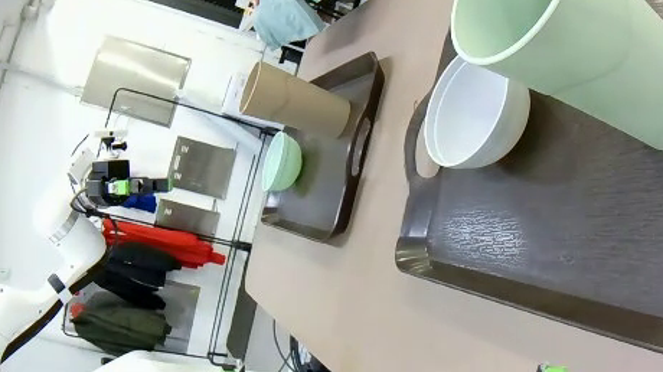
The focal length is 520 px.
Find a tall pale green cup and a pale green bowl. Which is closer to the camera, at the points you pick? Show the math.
Tall pale green cup: pixel (571, 55), depth ≈ 21.5 cm
Pale green bowl: pixel (283, 157), depth ≈ 89.4 cm
Compare the depths: 21.5 < 89.4
Closer to the camera: tall pale green cup
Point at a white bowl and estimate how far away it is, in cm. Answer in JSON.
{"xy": [479, 107], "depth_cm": 47.5}
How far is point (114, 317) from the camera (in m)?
3.938
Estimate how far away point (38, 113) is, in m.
3.466
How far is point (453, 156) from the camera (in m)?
0.453
